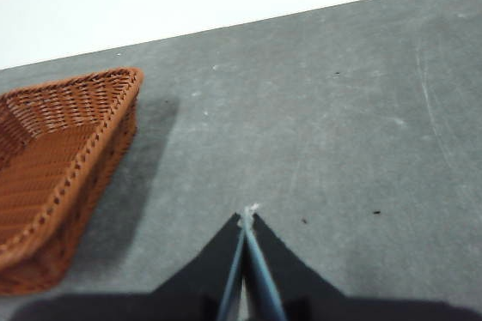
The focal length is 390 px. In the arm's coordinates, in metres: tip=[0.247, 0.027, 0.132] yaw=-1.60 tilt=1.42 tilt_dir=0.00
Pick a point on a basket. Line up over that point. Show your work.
Basket: pixel (46, 165)
Where the gripper would land: below the image
Error right in the image: about -0.239 m
Error up in the image: about 0.250 m
Image right, in the arm's axes = (cos(yaw), sin(yaw)) = (cos(-1.60), sin(-1.60)) = (-0.029, -1.000)
Image up, in the arm's axes = (-sin(yaw), cos(yaw)) = (1.000, -0.029)
Move = error right * image right + error up * image up = -0.239 * (-0.029, -1.000) + 0.250 * (1.000, -0.029) = (0.257, 0.232) m
Target = tip + move = (0.247, 0.027) + (0.257, 0.232) = (0.504, 0.259) m
Length of the move = sqrt(0.257^2 + 0.232^2) = 0.346 m
Lined up to begin with (within 0.02 m)? 0.346 >= 0.02, so no
